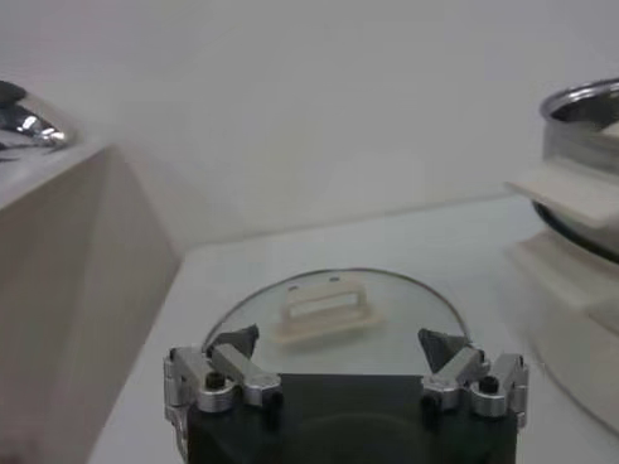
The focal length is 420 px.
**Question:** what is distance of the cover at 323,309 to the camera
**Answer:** It's 16.2 in away.

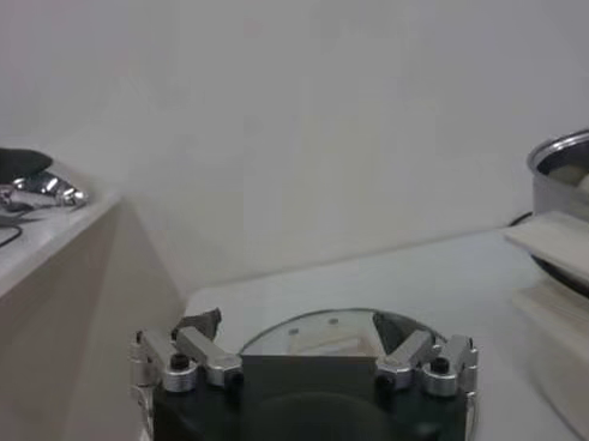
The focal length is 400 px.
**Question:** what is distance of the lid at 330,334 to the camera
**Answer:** It's 16.5 in away.

